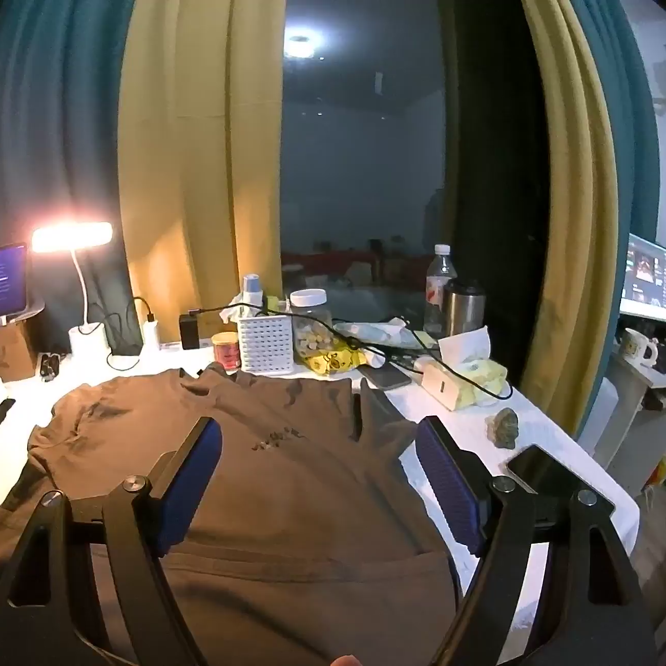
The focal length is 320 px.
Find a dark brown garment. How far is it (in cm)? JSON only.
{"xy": [312, 556], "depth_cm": 23.5}
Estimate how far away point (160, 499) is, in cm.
6.7
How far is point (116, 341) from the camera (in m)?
0.618
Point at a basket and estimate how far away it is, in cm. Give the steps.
Location: (266, 338)
Edges: (239, 348), (292, 344)
Size in pixels = √((292 − 239)² + (348 − 344)²) = 53 px
Actual size ≈ 9.4 cm
Depth = focal length × actual size / size in pixels = 320 × 9.4 / 53 = 56.8 cm
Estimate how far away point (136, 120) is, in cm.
41.5
